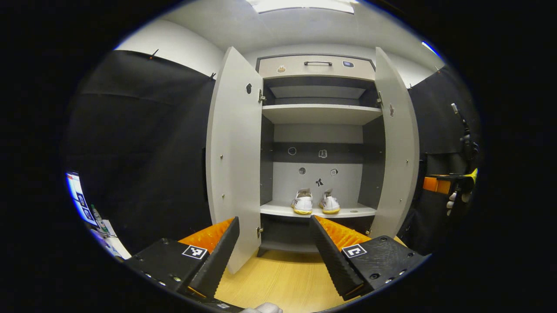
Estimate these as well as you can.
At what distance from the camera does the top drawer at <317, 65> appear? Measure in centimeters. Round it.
The top drawer at <317, 65> is at a depth of 43 cm.

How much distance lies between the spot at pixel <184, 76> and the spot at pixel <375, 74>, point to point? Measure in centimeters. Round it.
Taking depth into account, the spot at pixel <184, 76> and the spot at pixel <375, 74> are 118 cm apart.

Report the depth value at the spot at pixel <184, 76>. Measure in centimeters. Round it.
The spot at pixel <184, 76> lies at roughly 68 cm from the camera.

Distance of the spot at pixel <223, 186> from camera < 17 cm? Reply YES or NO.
NO.

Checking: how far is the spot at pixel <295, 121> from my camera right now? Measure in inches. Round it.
The spot at pixel <295, 121> has a depth from the camera of 27 in.

